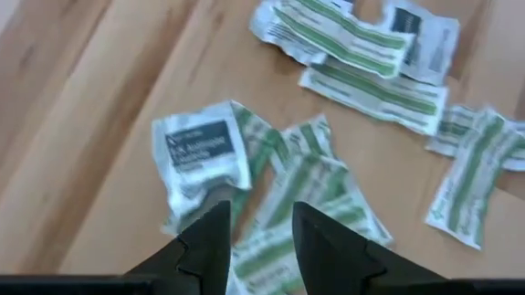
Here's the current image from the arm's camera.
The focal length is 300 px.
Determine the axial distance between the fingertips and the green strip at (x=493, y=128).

9.3 cm

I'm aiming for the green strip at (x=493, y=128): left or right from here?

right

